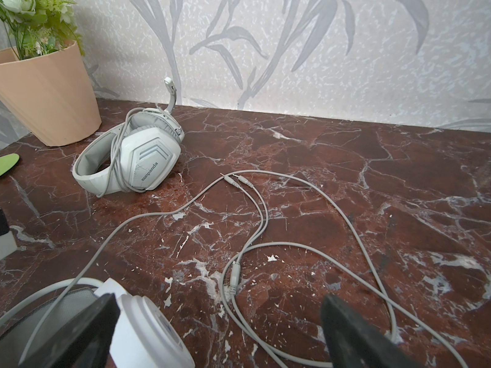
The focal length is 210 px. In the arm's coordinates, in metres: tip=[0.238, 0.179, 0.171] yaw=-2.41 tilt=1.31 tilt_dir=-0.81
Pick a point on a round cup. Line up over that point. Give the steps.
Round cup: at (149, 331)
Going straight down, the gripper lands: below the picture
Offset right in the picture ≈ -0.057 m
Offset up in the picture ≈ 0.010 m
Picture right, in the arm's axes = (cos(yaw), sin(yaw)) = (cos(-2.41), sin(-2.41)) = (-0.744, -0.668)
Picture up, in the arm's axes = (-sin(yaw), cos(yaw)) = (0.668, -0.744)
Move = offset right · picture right + offset up · picture up = -0.057 · (-0.744, -0.668) + 0.010 · (0.668, -0.744) = (0.049, 0.031) m
New position = tip + move = (0.238, 0.179) + (0.049, 0.031) = (0.287, 0.210) m
Length of the move = √(0.049² + 0.031²) = 0.058 m
Lined up before the move (within 0.02 m)? 0.058 ≥ 0.02, so no
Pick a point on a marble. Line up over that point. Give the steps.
Marble: at (264, 220)
Going straight down, the gripper lands: below the picture
Offset right in the picture ≈ 0.060 m
Offset up in the picture ≈ 0.170 m
Picture right, in the arm's axes = (cos(yaw), sin(yaw)) = (cos(-2.41), sin(-2.41)) = (-0.744, -0.668)
Picture up, in the arm's axes = (-sin(yaw), cos(yaw)) = (0.668, -0.744)
Move = offset right · picture right + offset up · picture up = 0.060 · (-0.744, -0.668) + 0.170 · (0.668, -0.744) = (0.069, -0.167) m
New position = tip + move = (0.238, 0.179) + (0.069, -0.167) = (0.307, 0.012) m
Length of the move = √(0.069² + (-0.167)²) = 0.181 m
Lined up before the move (within 0.02 m)? 0.181 ≥ 0.02, so no
